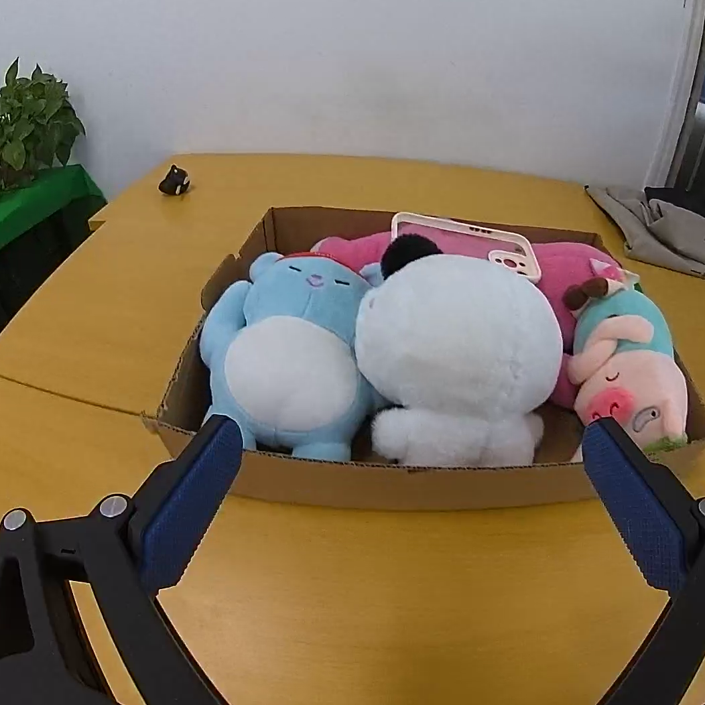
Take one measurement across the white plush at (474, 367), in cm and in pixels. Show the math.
Real size ≈ 15.4 cm
Edges: (355, 334), (552, 390)
Size in pixels = √((552 - 355)² + (390 - 334)²) = 205 px
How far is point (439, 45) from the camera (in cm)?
82.3
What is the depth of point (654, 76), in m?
0.85
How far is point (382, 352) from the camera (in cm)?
28.2
